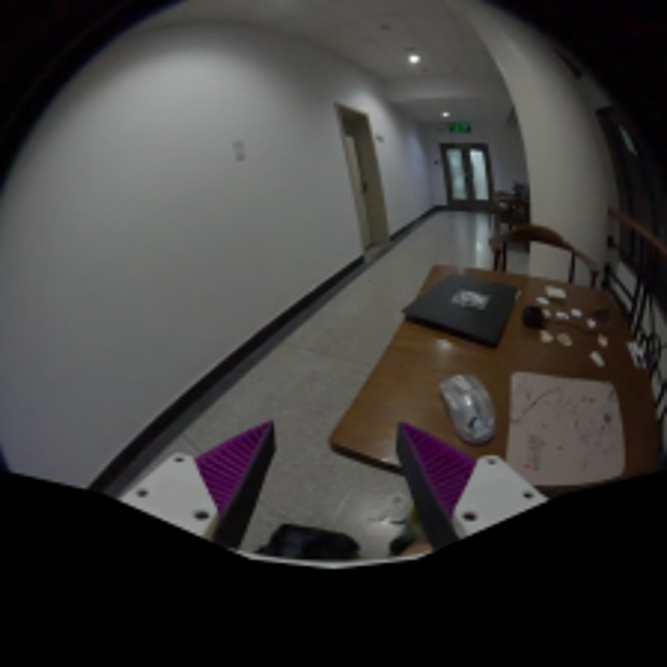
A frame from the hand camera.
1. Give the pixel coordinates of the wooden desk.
<412, 382>
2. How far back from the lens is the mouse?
about 1.0 feet
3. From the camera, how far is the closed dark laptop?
about 1.9 feet
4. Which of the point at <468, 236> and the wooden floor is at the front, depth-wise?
not found
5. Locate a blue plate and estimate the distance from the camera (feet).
blue plate not found
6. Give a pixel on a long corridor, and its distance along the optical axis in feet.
<403, 180>, 13.4 feet
